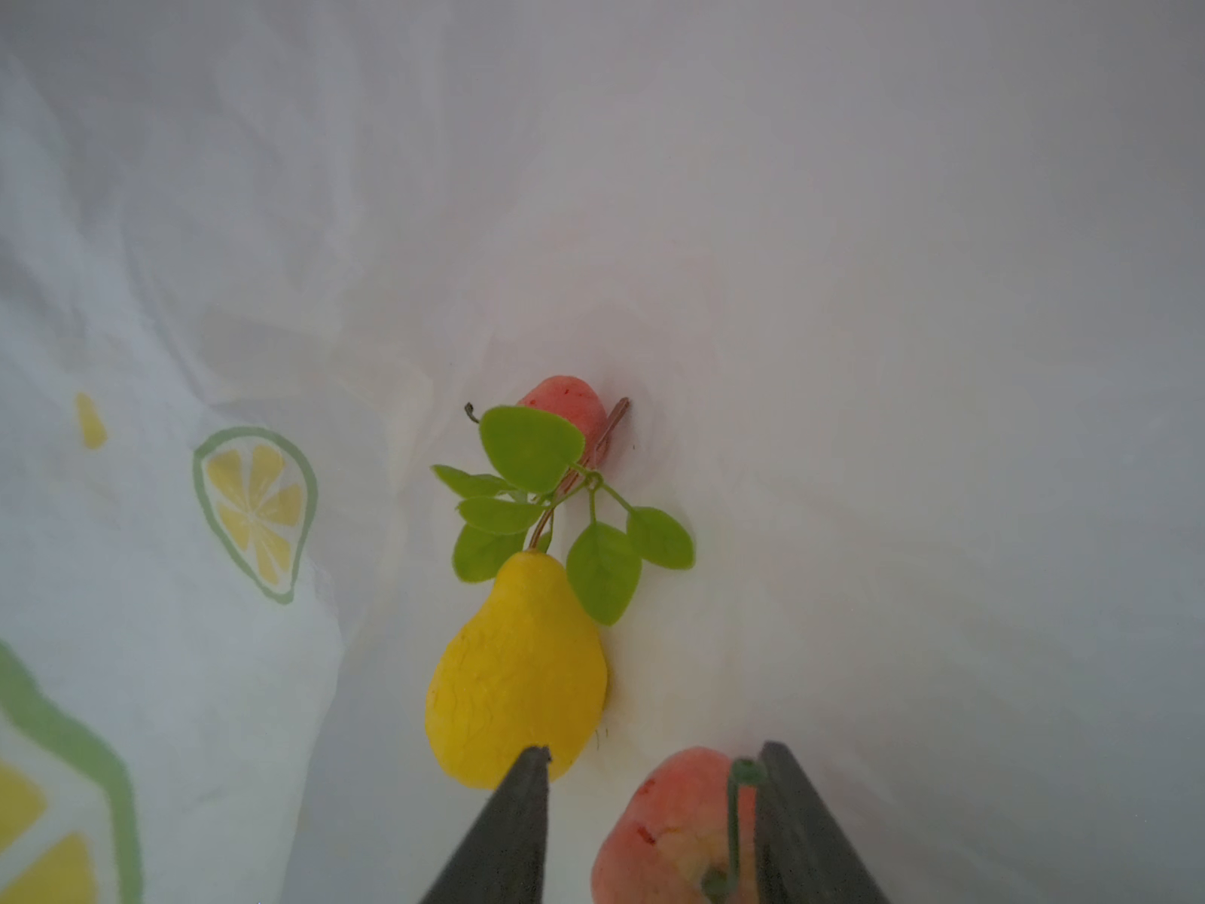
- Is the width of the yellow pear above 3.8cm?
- yes
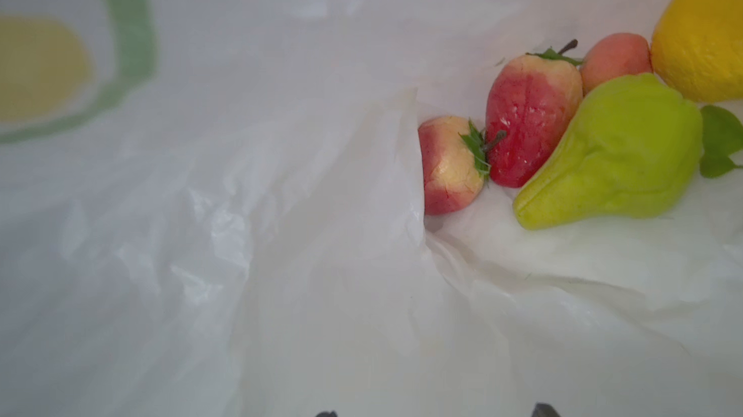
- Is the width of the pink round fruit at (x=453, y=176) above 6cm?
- no
